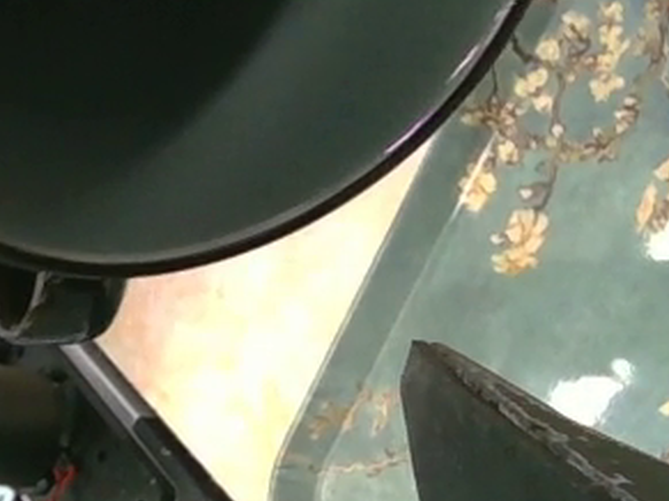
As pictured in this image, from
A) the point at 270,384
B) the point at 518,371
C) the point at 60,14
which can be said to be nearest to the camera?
the point at 60,14

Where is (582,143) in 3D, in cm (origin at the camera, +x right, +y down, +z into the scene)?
(8.4, -3.7, 36.3)

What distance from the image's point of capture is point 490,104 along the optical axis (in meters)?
0.388

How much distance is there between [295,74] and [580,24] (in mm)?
241

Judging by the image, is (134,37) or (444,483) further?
(134,37)

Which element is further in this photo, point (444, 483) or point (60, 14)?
point (60, 14)

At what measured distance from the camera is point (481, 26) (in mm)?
139

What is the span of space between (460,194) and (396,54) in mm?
245

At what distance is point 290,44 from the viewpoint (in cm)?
16.0

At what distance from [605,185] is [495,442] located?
0.253 metres

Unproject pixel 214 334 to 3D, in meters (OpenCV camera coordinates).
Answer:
(-0.057, 0.040, 0.469)

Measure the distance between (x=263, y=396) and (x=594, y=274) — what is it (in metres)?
0.158

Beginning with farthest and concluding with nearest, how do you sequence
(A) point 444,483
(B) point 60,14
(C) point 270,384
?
(C) point 270,384, (B) point 60,14, (A) point 444,483

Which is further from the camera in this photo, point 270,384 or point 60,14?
point 270,384

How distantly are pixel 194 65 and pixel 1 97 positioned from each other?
0.035 metres

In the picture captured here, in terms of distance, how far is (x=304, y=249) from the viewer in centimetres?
44.4

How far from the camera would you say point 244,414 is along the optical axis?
1.466 feet

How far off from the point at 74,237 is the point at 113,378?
0.390 meters

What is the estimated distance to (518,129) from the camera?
0.382 m

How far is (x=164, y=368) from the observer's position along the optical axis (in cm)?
48.6

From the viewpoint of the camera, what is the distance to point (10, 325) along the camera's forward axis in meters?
0.159

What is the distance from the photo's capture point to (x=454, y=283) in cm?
38.5

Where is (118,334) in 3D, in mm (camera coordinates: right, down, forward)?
(-114, 44, 514)
